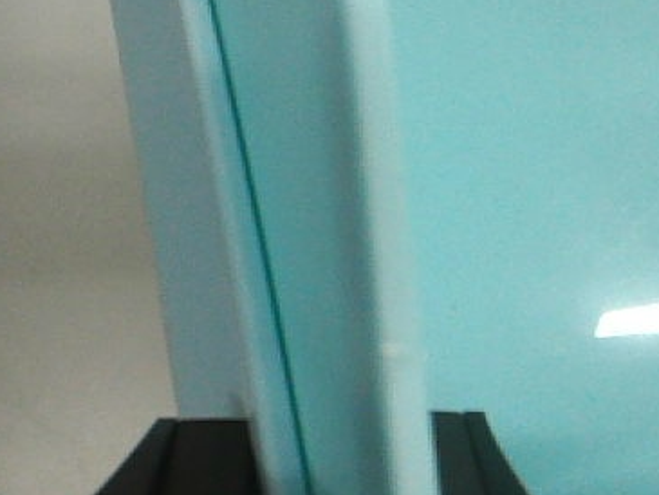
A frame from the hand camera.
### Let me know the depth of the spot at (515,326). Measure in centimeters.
About 17.7 cm

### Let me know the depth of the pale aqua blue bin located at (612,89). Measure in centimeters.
About 18.3 cm

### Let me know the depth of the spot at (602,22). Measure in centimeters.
About 18.1 cm

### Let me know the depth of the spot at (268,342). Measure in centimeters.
About 9.1 cm

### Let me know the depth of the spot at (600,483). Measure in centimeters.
About 19.0 cm

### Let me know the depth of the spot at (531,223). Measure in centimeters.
About 17.7 cm

